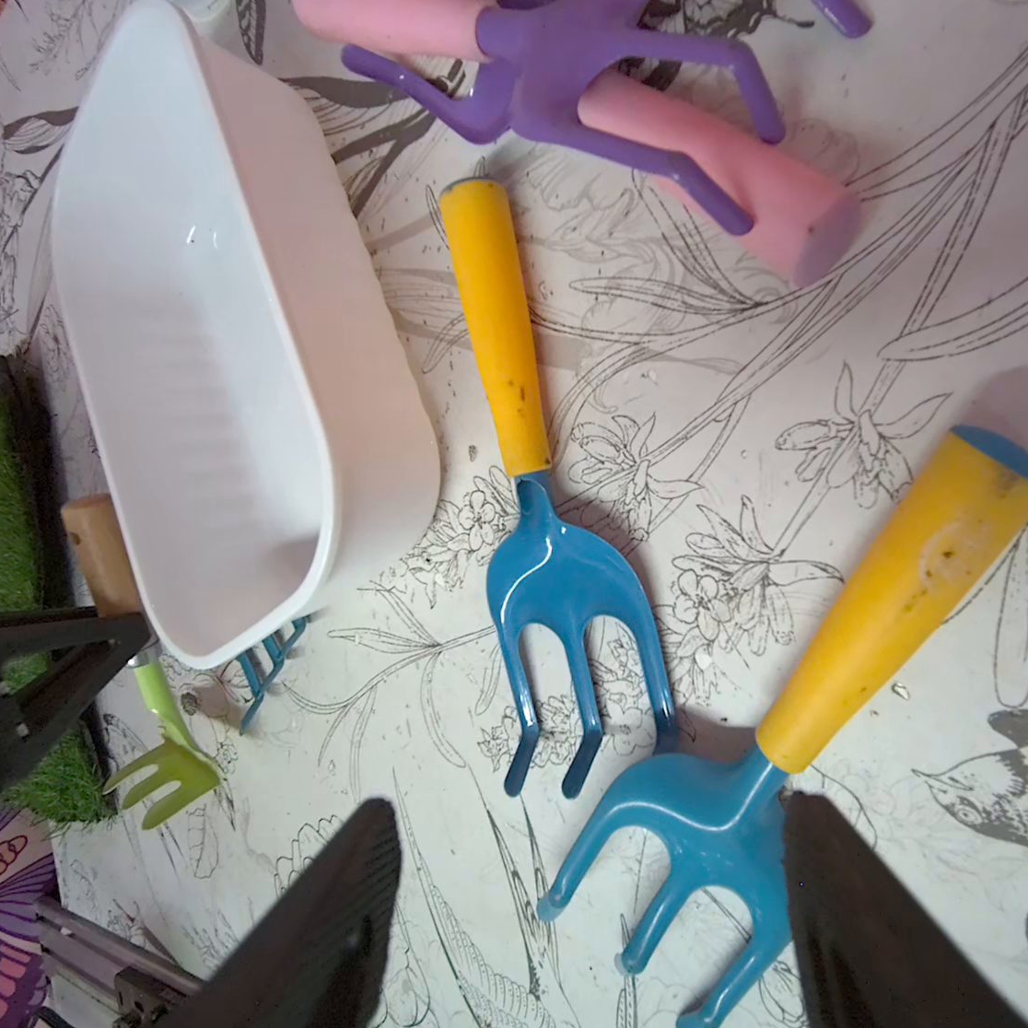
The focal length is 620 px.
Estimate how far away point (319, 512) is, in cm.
31.7
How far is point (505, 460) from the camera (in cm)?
22.9
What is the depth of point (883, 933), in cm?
6.8
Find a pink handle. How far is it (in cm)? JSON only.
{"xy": [800, 236], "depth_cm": 15.9}
